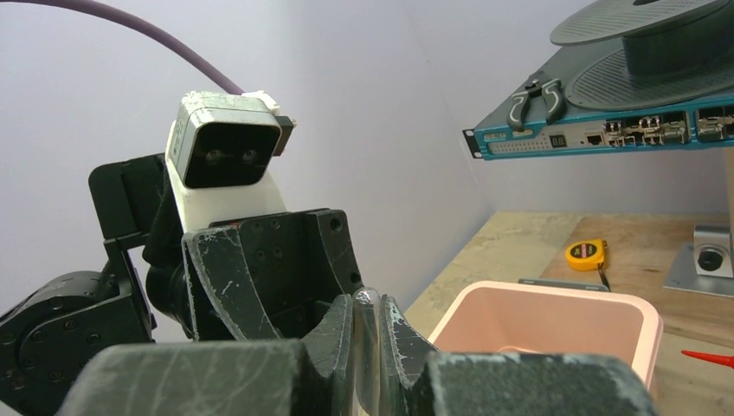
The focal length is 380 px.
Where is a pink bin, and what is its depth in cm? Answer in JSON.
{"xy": [505, 316], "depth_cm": 47.7}
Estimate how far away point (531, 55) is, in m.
0.631
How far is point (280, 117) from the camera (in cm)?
19.1
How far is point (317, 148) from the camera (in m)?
0.652
